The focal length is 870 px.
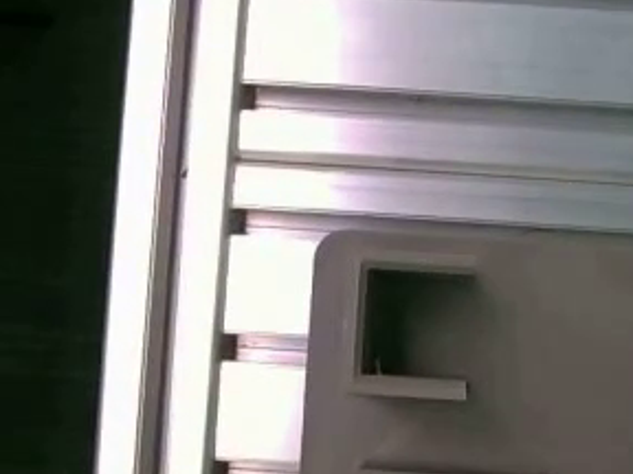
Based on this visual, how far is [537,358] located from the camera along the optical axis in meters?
0.259

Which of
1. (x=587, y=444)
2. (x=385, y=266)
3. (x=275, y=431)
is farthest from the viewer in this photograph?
(x=275, y=431)

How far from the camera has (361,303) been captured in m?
0.230

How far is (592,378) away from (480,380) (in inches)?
1.35

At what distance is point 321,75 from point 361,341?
0.098 metres

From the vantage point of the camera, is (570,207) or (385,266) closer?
(385,266)

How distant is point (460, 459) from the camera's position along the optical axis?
0.849ft

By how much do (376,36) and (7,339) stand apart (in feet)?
3.331

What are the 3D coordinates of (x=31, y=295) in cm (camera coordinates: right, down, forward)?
(-37.1, 7.9, 118.9)

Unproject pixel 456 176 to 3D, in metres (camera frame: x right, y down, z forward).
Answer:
(0.045, -0.019, 0.276)

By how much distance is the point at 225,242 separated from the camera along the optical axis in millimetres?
284

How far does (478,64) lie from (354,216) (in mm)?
62

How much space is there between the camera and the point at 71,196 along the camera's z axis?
1.198 metres

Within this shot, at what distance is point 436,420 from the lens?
26.1 cm

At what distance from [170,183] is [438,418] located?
11.5cm

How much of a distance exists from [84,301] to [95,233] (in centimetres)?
9.1

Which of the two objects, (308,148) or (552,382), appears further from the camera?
(308,148)

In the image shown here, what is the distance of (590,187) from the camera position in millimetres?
270

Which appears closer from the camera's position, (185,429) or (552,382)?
(552,382)

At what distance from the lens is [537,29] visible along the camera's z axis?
0.277 m

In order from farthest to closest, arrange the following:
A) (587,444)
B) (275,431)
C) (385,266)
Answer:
(275,431) → (587,444) → (385,266)

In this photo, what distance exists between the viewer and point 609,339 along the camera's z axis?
257 mm

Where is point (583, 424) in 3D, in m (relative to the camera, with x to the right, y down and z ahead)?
(0.081, 0.057, 0.255)
